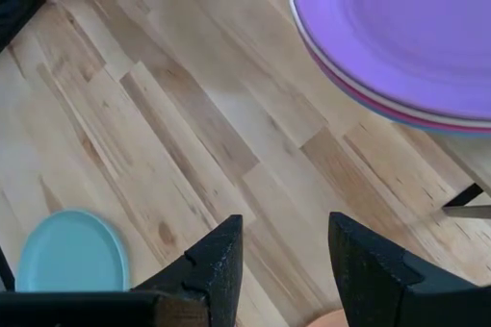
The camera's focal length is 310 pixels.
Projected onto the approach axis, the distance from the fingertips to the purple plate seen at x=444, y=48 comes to 7.2 cm.
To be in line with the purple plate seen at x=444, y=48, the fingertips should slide 8.3 cm to the right.
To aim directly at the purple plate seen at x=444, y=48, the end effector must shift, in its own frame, up.
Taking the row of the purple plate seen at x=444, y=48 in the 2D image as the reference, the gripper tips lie below it.
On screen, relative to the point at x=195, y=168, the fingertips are lower.
